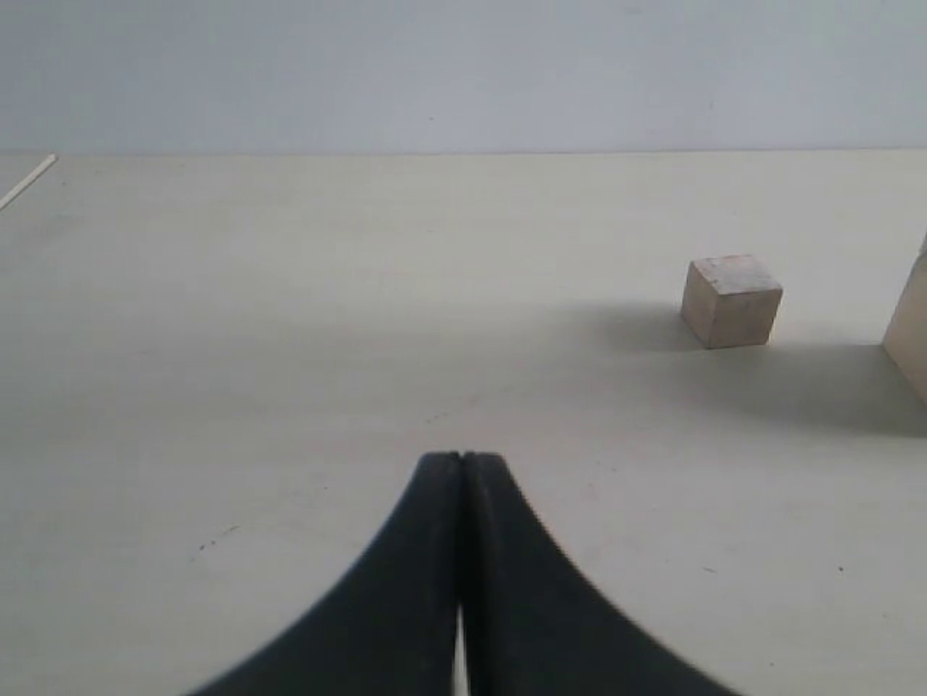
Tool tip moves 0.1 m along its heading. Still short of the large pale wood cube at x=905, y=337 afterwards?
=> yep
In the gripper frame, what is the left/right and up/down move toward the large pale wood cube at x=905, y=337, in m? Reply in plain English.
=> To line the gripper up with the large pale wood cube at x=905, y=337 in its own frame, it should move 0.251 m to the right and 0.083 m down.
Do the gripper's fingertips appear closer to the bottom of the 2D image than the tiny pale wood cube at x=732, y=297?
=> Yep.
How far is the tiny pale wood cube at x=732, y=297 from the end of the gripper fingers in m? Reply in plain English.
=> Distance from the claw tips to the tiny pale wood cube at x=732, y=297 is estimated at 0.330 m.
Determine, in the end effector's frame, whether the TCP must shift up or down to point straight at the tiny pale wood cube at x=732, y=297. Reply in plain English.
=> In the gripper's frame, pointing straight at the tiny pale wood cube at x=732, y=297 requires the gripper to move down.
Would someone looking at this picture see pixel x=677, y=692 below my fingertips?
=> Yep.
